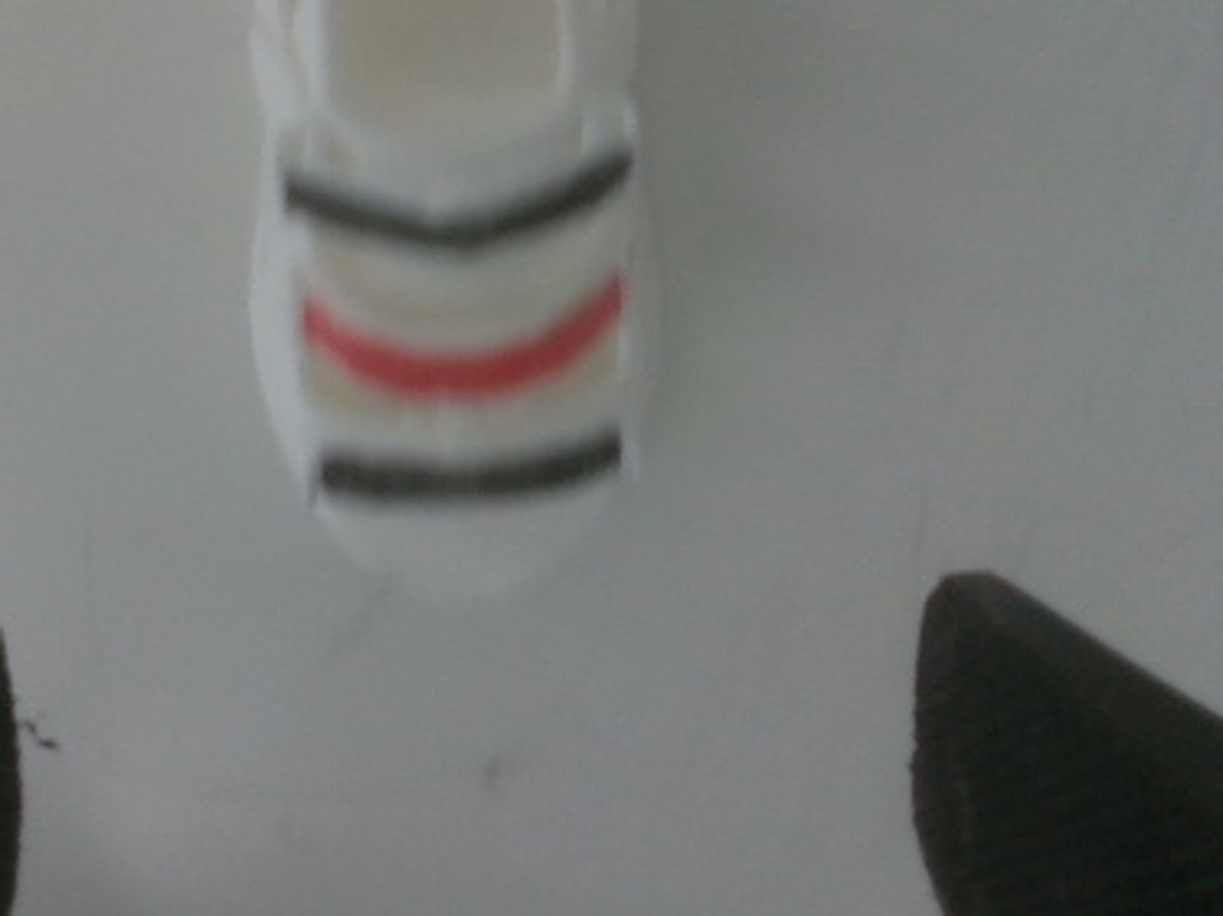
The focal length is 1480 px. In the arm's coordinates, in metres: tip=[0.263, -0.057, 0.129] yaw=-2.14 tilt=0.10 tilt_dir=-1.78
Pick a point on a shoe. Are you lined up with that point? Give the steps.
Shoe: at (452, 260)
Going straight down, the gripper lands at: (413, 401)
Gap right in the image: about 0.006 m
Gap up in the image: about 0.019 m
Image right, in the arm's axes = (cos(yaw), sin(yaw)) = (cos(-2.14), sin(-2.14)) = (-0.539, -0.842)
Image up, in the arm's axes = (-sin(yaw), cos(yaw)) = (0.842, -0.539)
Move = gap right * image right + gap up * image up = 0.006 * (-0.539, -0.842) + 0.019 * (0.842, -0.539) = (0.013, -0.015) m
Goal = tip + move = (0.263, -0.057) + (0.013, -0.015) = (0.276, -0.072) m
Distance to move = sqrt(0.013^2 + (-0.015)^2) = 0.01985 m
Lined up (within 0.02 m)? 0.01985 < 0.02, so yes
